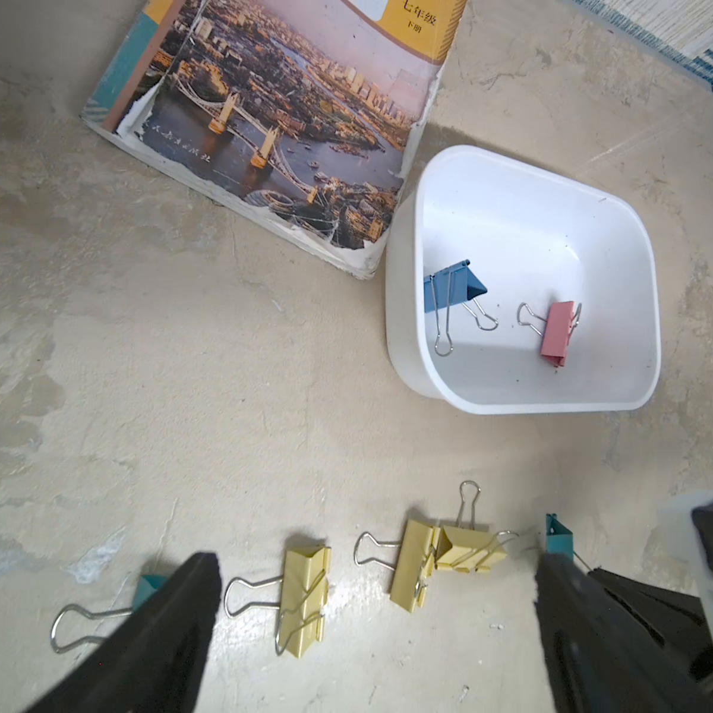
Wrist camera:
To center the book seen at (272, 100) on the tool axis, the gripper moves 6.8cm to the left and 10.4cm up.
The remaining forward travel before the fingers are even with the book is 22.7cm.
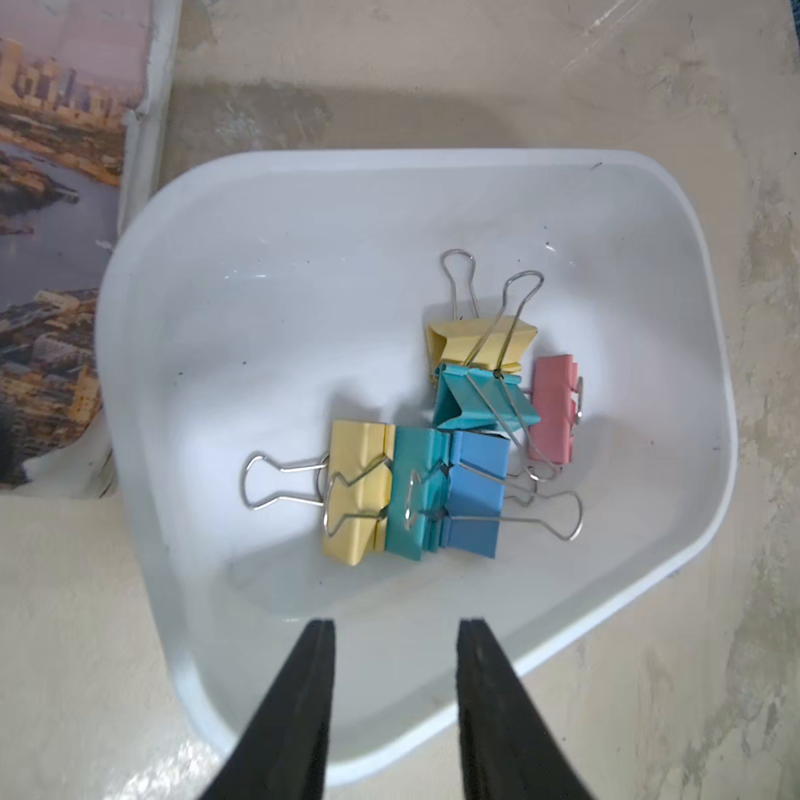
The remaining forward travel before the fingers are even with the blue clip seen at (481, 401) is 11.2cm.
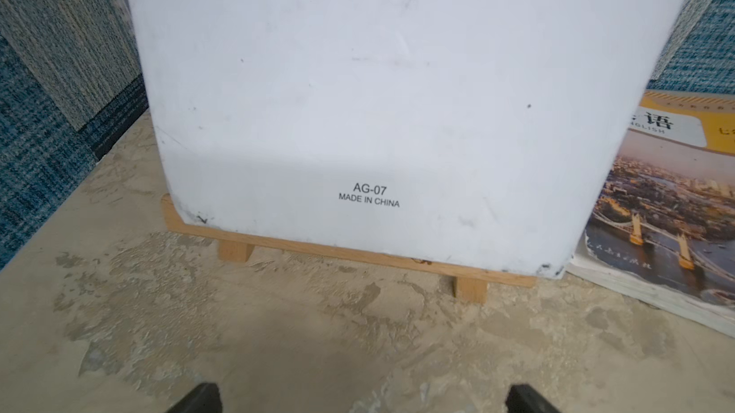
The remaining forward travel before the fingers are even with the book is 11.3cm.
